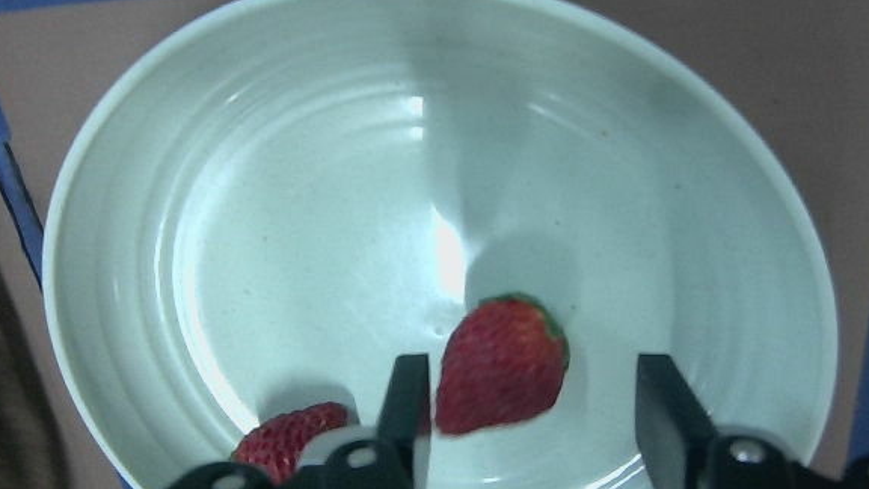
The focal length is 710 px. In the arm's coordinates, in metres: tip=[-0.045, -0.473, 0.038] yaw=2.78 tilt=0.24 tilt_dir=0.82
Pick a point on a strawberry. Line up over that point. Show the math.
Strawberry: at (507, 352)
Going straight down, the gripper lands at: (540, 336)
Offset right in the picture ≈ -0.008 m
Offset up in the picture ≈ -0.002 m
Picture right, in the arm's axes = (cos(yaw), sin(yaw)) = (cos(2.78), sin(2.78)) = (-0.935, 0.354)
Picture up, in the arm's axes = (-sin(yaw), cos(yaw)) = (-0.354, -0.935)
Move = offset right × picture right + offset up × picture up = -0.008 × (-0.935, 0.354) + (-0.002) × (-0.354, -0.935) = (0.008, -0.001) m
Goal = tip + move = (-0.045, -0.473) + (0.008, -0.001) = (-0.037, -0.474) m
Length of the move = √(0.008² + (-0.001)²) = 0.008 m
Lined up before the move (within 0.02 m)? 0.008 < 0.02, so yes
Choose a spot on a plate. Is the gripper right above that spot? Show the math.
Plate: at (353, 156)
Going straight down, the gripper lands at: (540, 336)
Offset right in the picture ≈ -0.048 m
Offset up in the picture ≈ 0.043 m
Picture right, in the arm's axes = (cos(yaw), sin(yaw)) = (cos(2.78), sin(2.78)) = (-0.935, 0.354)
Picture up, in the arm's axes = (-sin(yaw), cos(yaw)) = (-0.354, -0.935)
Move = offset right × picture right + offset up × picture up = -0.048 × (-0.935, 0.354) + 0.043 × (-0.354, -0.935) = (0.030, -0.057) m
Goal = tip + move = (-0.045, -0.473) + (0.030, -0.057) = (-0.015, -0.530) m
Length of the move = √(0.030² + (-0.057)²) = 0.064 m
Lined up (within 0.02 m)? 0.064 ≥ 0.02, so no
